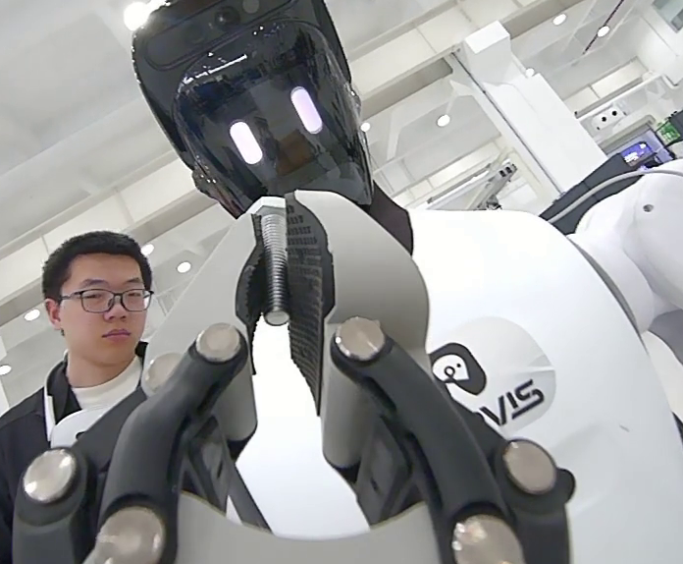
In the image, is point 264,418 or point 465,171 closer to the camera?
point 264,418

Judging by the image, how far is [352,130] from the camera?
1.153 ft

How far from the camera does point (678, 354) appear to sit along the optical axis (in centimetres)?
38.1

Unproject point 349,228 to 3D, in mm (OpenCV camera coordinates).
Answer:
(1, -12, 110)

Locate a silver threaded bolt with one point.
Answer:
(272, 266)

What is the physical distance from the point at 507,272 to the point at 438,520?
9.91 inches

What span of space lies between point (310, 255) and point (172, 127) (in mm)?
267

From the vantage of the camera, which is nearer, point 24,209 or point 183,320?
point 183,320

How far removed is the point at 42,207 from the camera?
465.4cm

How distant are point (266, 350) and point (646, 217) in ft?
0.941

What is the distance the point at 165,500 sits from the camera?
0.064 meters

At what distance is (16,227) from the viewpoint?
15.584 feet

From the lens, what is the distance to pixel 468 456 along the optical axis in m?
0.072

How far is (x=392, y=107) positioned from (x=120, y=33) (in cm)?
286.2

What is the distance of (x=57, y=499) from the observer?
0.068 meters

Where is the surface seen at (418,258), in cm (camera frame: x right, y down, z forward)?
(4.9, -1.6, 32.4)

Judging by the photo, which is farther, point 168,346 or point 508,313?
point 508,313

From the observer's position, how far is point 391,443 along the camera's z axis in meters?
0.080
